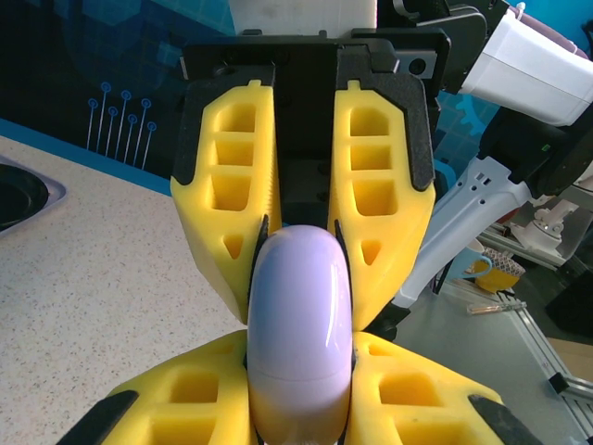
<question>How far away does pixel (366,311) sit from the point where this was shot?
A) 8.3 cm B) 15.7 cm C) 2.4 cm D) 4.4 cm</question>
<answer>A) 8.3 cm</answer>
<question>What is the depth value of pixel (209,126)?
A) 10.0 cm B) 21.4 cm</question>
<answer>A) 10.0 cm</answer>
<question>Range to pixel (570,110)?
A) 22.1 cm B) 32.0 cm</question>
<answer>B) 32.0 cm</answer>
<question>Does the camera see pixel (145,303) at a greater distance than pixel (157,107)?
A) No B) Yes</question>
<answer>A) No</answer>
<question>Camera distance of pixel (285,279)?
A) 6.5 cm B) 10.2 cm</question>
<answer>A) 6.5 cm</answer>
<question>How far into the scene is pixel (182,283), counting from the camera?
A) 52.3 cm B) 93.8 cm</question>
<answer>A) 52.3 cm</answer>
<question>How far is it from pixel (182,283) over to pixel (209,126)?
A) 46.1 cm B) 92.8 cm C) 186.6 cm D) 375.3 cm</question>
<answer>A) 46.1 cm</answer>
